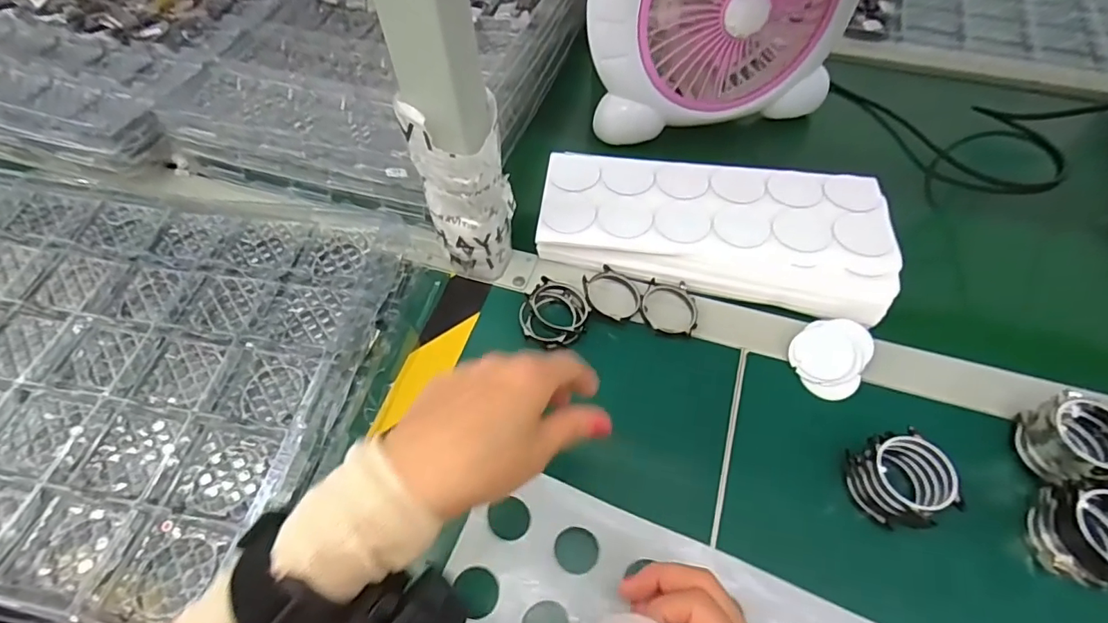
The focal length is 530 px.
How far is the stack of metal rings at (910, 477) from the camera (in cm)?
33.7
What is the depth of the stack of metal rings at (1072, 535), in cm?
31.9
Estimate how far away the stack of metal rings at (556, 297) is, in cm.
41.8
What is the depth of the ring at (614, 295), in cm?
42.9
